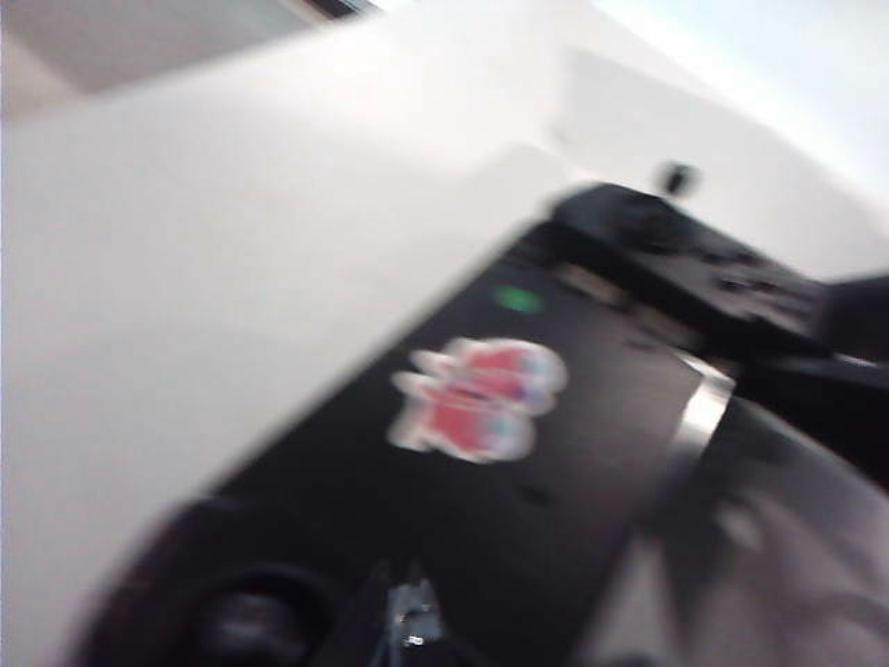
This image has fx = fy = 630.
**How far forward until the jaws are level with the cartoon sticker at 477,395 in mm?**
68

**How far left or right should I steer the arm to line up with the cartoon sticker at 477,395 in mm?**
right: 14

